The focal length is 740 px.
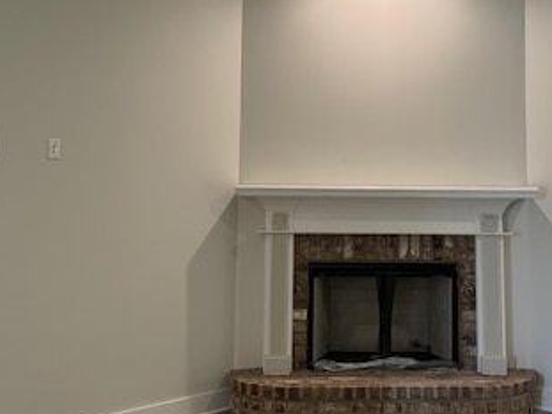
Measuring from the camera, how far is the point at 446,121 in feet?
17.1

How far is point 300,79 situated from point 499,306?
2.09 meters

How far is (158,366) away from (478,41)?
10.2 ft

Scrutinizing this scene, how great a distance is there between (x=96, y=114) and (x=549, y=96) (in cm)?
304

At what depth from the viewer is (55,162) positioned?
449 centimetres

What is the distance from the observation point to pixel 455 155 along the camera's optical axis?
5.20 m

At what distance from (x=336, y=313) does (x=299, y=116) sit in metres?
1.46

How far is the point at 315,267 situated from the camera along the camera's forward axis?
525cm

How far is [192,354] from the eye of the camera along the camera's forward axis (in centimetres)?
516

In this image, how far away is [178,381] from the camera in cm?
511

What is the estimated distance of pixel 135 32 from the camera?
4795mm

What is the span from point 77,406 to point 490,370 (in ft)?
8.59

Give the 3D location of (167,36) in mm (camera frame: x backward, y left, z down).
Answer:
(-4945, 716, -1134)

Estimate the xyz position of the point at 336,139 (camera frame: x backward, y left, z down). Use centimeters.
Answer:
(-526, -43, -48)

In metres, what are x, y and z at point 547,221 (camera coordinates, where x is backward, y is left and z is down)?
(-5.08, -1.89, 0.10)

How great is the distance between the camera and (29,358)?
14.6 ft

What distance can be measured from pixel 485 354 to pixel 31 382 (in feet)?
9.30

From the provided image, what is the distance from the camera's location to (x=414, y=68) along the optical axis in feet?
17.1
